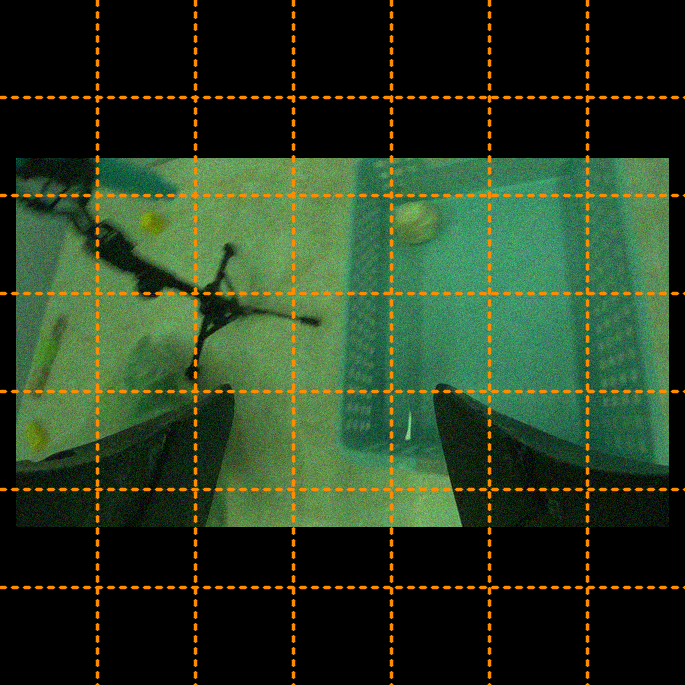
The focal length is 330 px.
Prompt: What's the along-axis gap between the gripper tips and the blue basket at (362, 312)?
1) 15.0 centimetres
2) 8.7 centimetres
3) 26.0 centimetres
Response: 1)

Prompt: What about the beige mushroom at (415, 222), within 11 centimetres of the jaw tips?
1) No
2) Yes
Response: 1)

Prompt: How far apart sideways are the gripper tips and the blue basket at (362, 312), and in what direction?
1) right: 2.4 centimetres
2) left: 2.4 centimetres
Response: 1)

